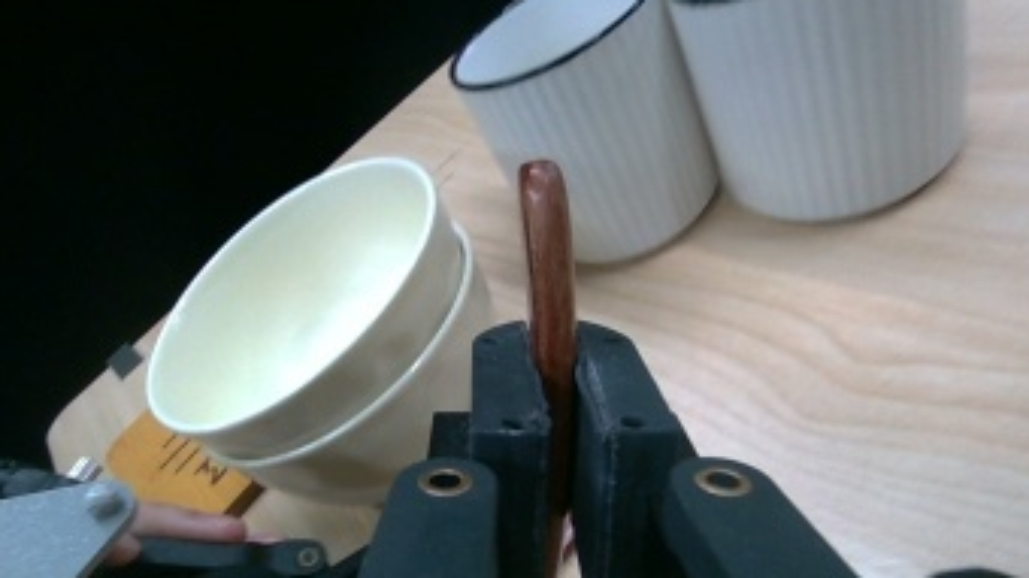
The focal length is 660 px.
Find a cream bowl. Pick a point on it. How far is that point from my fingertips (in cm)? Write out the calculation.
Where the fingertips would meet: at (542, 374), depth ≈ 11.2 cm
Cream bowl: at (340, 470), depth ≈ 20.6 cm
Ahead = object depth - fingertip depth = 20.6 - 11.2 = 9.4 cm
Right of the fingertips ≈ -5.6 cm
Down from the fingertips ≈ 3.6 cm
Total distance = √(ahead² + right² + down²) = √(9.4² + (-5.6)² + 3.6²) = 11.5 cm
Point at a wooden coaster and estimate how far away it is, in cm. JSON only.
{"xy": [155, 461], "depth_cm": 34.7}
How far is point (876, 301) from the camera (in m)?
0.212
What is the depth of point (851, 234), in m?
0.235
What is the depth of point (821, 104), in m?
0.206
